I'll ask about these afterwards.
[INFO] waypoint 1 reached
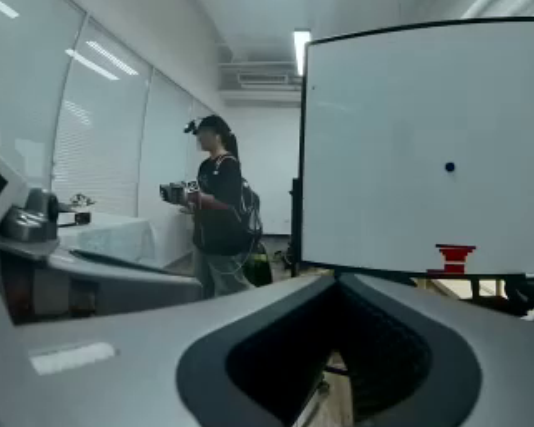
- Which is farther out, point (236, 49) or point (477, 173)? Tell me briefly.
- point (236, 49)
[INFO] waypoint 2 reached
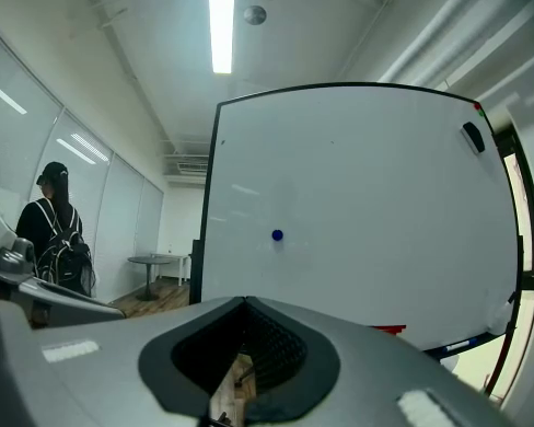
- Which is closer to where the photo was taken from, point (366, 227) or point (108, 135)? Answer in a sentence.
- Pretty sure it's point (366, 227).
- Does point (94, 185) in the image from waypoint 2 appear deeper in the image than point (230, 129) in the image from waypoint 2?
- Yes.
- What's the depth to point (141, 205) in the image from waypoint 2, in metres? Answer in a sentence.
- Its depth is about 2.86 m.
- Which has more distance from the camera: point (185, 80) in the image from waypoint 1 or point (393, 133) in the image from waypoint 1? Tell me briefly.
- Farther: point (185, 80) in the image from waypoint 1
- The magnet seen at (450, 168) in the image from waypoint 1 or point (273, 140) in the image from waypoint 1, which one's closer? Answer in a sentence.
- The magnet seen at (450, 168) in the image from waypoint 1 sits closer.
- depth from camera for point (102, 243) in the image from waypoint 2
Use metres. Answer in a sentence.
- Point (102, 243) in the image from waypoint 2 sits about 1.77 m away.
